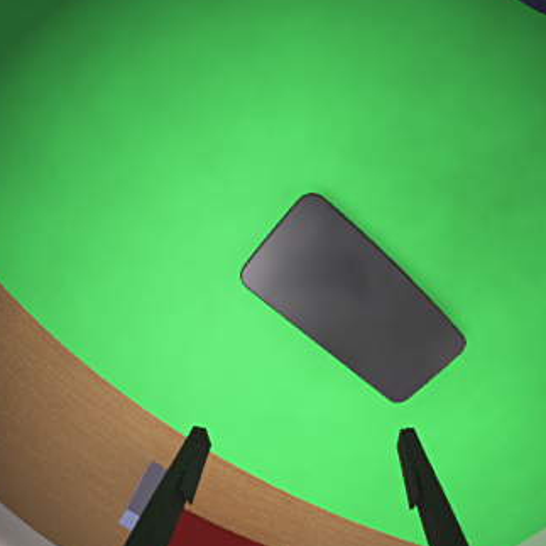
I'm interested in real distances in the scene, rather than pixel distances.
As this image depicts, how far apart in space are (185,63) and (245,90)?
0.050 meters

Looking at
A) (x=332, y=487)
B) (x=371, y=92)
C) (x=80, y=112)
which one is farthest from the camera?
(x=332, y=487)

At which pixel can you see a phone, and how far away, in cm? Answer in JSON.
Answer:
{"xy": [352, 300], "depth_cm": 18.7}

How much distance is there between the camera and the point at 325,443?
0.229m

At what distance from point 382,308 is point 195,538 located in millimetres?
1601

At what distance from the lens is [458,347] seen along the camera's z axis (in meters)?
0.182

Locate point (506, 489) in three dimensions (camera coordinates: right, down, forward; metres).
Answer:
(0.265, 0.236, 0.217)

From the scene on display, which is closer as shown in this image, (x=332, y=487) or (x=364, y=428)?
(x=364, y=428)

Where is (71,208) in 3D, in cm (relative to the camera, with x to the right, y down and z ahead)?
(-15.8, -5.8, 21.0)

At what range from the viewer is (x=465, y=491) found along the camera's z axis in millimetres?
225

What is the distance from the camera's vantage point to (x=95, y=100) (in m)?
0.186

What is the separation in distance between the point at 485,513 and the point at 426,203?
1.234 ft

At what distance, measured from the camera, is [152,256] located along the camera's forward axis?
0.209 meters

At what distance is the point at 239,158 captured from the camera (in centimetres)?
18.5

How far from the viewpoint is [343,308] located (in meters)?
0.189

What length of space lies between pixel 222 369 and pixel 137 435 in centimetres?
117.9

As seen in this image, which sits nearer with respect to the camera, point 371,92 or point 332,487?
point 371,92

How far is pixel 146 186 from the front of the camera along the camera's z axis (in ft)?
0.648
